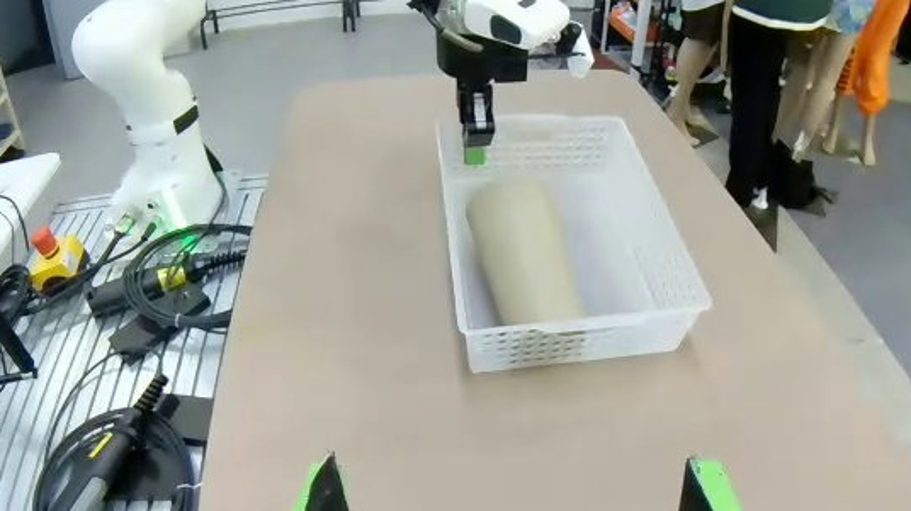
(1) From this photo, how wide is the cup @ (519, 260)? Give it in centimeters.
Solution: 7.3 centimeters
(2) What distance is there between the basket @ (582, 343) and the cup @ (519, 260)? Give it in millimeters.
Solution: 87 millimeters
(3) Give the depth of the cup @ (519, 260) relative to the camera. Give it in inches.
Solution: 20.2 inches
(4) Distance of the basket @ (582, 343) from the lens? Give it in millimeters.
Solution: 511 millimeters
